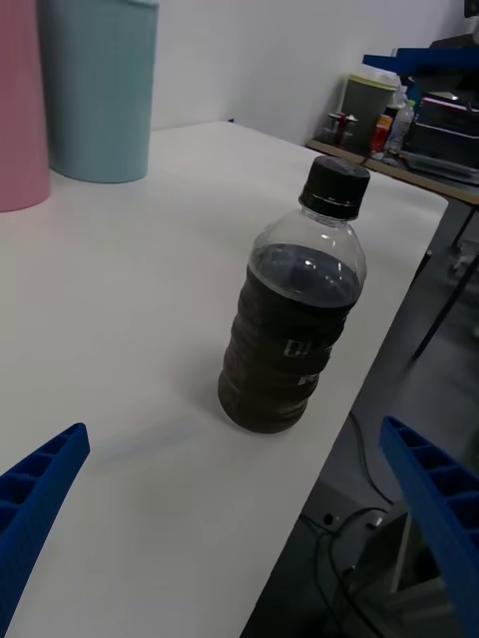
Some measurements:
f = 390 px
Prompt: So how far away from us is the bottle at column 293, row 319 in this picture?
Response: 213 millimeters

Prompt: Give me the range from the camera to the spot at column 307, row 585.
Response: 920 millimeters

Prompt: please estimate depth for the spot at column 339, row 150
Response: 1639 millimeters

